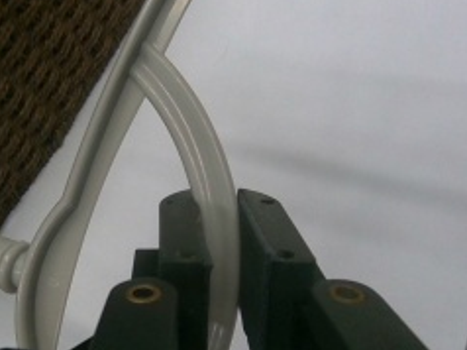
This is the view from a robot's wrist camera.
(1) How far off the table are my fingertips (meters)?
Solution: Around 0.121 m.
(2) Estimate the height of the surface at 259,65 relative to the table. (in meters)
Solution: Around 0.000 m.
